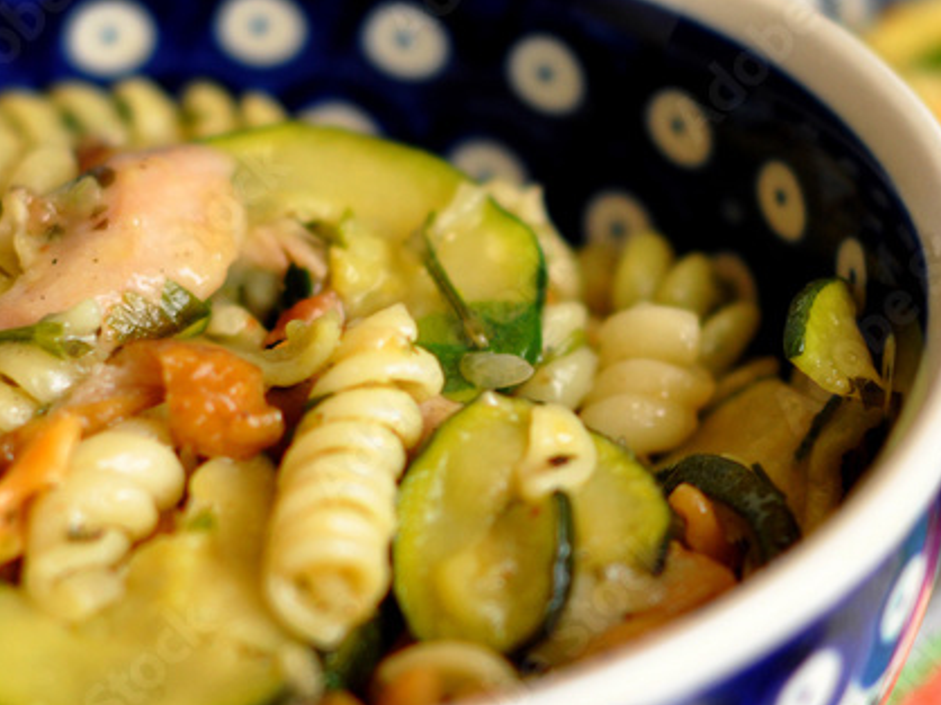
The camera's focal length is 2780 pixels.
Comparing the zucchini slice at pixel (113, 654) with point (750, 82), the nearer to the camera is the zucchini slice at pixel (113, 654).
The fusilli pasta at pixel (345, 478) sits 11 in from the camera.
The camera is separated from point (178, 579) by 11 in.
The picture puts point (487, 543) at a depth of 11 in.
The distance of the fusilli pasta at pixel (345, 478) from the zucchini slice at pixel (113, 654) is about 1 in.
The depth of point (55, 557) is 11 in.
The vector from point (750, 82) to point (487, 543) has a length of 3 in.
